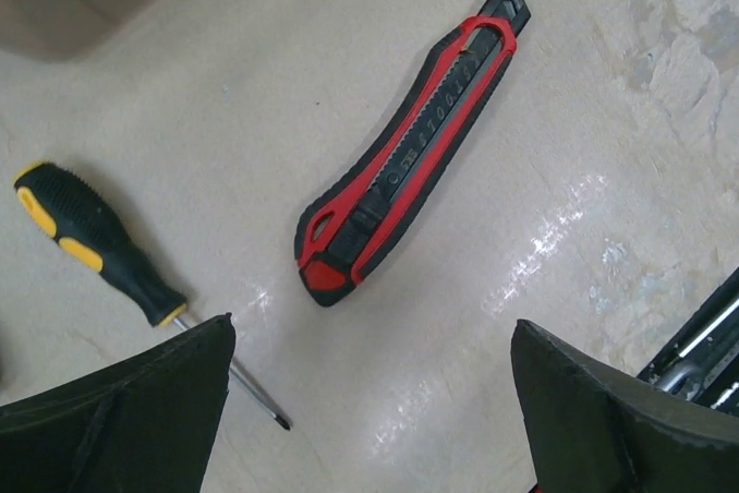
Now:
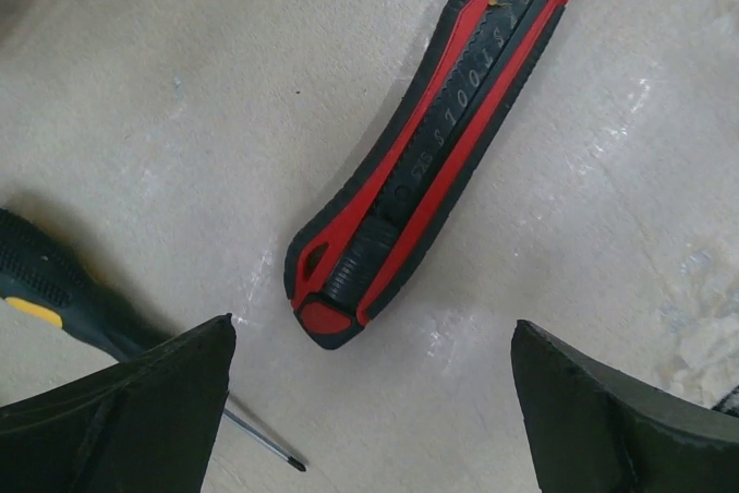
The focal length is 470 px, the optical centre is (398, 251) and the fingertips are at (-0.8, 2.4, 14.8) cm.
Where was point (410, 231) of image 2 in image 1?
[397, 210]
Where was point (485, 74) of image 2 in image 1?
[457, 98]
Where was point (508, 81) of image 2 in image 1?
[473, 103]
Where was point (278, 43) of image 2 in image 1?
[307, 67]
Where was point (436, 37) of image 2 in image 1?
[423, 69]
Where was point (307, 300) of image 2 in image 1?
[312, 259]
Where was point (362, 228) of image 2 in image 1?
[361, 202]
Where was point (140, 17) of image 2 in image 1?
[205, 41]
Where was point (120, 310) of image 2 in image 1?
[148, 268]
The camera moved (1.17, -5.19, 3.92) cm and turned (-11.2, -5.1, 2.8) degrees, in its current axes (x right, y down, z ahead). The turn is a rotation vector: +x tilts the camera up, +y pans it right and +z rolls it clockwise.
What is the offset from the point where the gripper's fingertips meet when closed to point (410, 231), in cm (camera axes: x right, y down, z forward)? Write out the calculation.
Same point in image 1: (397, 210)
Lens distortion: small
Corrected for the turn = (397, 210) rotated by (11.2, 5.1, -2.8) degrees = (435, 113)
Parallax in y = 113 - 231 = -118 px
Pixels from centre = 113 - 251 = -138 px
Depth = (focal length * move down - pixels from centre * move ahead) / parallax = (470 * (-5.19) - (-138) * 3.92) / (-118) = (-2439.3 - (-540.96)) / (-118) = -1898.34 / (-118) = 16.1 cm
Right of the camera = (x - centre x) * depth / focal length = (410 - 398) * 16.1 / 470 = 0.4 cm
Down from the camera = (y - centre y) * depth / focal length = (231 - 251) * 16.1 / 470 = -0.7 cm
Offset = (right, down, depth) - fingertips = (0.4, -0.7, 16.1) - (-0.8, 2.4, 14.8) = (1.2, -3.1, 1.3) cm
Would the fingertips close on that exact spot? no
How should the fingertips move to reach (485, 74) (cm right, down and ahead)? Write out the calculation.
Same point in image 1: (457, 98)
Lens distortion: small
Corrected for the turn = (457, 98) rotated by (11.2, 5.1, -2.8) degrees = (497, -20)
Parallax in y = -20 - 74 = -94 px
Pixels from centre = -20 - 251 = -271 px
Depth = (focal length * move down - pixels from centre * move ahead) / parallax = (470 * (-5.19) - (-271) * 3.92) / (-94) = (-2439.3 - (-1062.32)) / (-94) = -1376.98 / (-94) = 14.6 cm
Right of the camera = (x - centre x) * depth / focal length = (485 - 398) * 14.6 / 470 = 2.7 cm
Down from the camera = (y - centre y) * depth / focal length = (74 - 251) * 14.6 / 470 = -5.5 cm
Offset = (right, down, depth) - fingertips = (2.7, -5.5, 14.6) - (-0.8, 2.4, 14.8) = (3.5, -7.9, -0.2) cm
Would the fingertips close on that exact spot? no
